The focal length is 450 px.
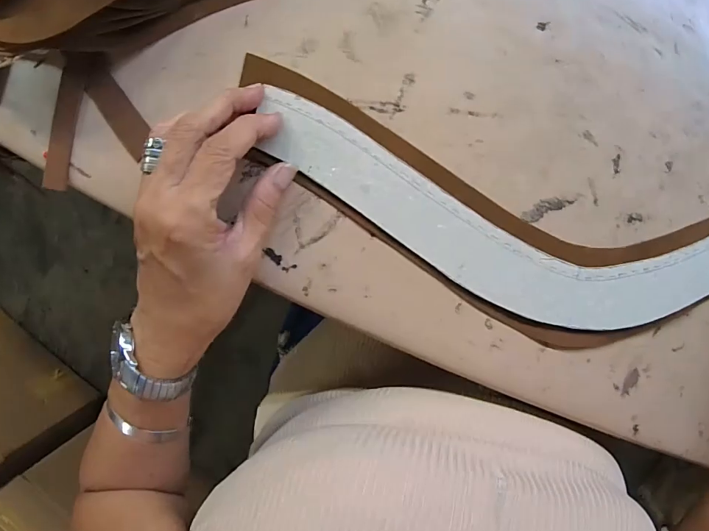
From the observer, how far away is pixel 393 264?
221mm

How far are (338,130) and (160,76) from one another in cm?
10.8

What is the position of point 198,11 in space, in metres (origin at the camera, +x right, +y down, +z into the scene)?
(-0.086, -0.138, 0.208)

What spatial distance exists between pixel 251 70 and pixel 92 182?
4.65 inches

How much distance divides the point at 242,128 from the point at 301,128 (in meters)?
0.03

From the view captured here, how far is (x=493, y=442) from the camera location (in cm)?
21.9

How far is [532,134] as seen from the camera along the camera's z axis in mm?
202

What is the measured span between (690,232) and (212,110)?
25.3 centimetres

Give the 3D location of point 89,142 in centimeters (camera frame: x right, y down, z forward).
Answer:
(-16.0, -7.2, 23.2)

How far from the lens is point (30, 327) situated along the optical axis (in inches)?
44.04

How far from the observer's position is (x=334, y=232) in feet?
0.73

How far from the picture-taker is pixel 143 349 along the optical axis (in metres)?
0.21

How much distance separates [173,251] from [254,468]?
0.13 metres

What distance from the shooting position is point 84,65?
220 millimetres

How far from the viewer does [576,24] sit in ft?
0.61

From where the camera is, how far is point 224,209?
8.51 inches

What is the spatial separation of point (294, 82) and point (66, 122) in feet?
0.49

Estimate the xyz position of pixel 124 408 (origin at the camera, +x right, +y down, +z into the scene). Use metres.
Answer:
(-0.137, 0.086, 0.236)
